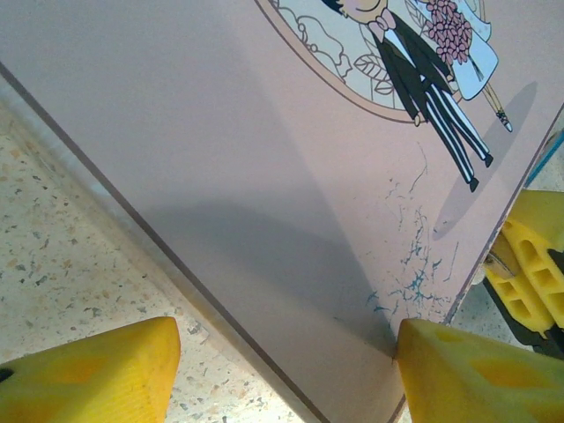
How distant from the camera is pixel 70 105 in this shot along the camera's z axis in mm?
65

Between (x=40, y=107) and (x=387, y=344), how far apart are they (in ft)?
0.316

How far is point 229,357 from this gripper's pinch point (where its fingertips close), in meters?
0.075

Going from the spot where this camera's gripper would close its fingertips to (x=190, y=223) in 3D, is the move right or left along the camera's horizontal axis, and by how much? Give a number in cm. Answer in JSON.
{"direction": "left", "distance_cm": 2.1}

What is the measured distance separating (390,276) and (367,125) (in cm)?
4.4

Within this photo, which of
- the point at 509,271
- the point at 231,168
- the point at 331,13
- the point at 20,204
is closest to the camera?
the point at 231,168

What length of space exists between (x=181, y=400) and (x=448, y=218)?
0.420ft

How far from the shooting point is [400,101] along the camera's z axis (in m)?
0.109

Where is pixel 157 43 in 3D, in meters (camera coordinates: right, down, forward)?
(-0.027, -0.037, 0.074)

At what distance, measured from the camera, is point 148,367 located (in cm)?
7.5

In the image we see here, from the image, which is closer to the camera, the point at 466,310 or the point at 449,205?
the point at 449,205

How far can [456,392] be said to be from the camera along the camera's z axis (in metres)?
0.063

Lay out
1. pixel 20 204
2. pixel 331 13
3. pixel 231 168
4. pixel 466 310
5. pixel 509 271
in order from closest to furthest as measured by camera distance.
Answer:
pixel 231 168 < pixel 331 13 < pixel 20 204 < pixel 509 271 < pixel 466 310

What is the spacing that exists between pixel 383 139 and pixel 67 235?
12.3 cm

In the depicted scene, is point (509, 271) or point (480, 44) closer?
point (480, 44)

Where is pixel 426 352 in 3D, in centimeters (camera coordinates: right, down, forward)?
(3.2, 3.1, 7.5)

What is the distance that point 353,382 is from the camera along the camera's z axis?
8.6 centimetres

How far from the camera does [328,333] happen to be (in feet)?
0.276

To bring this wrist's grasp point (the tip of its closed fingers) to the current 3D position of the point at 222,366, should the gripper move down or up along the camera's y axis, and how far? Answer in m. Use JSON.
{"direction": "down", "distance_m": 0.036}

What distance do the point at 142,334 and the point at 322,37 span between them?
0.298 feet

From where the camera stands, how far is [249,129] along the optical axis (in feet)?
0.269

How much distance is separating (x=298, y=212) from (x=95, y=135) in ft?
0.154

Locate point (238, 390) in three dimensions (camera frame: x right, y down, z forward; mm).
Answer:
(-20, 82, 156)

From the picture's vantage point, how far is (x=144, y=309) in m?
0.142

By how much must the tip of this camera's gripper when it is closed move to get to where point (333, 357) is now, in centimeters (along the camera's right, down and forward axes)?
(1.1, 0.2, -0.9)

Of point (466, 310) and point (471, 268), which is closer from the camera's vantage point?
point (471, 268)

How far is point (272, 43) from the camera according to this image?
0.290ft
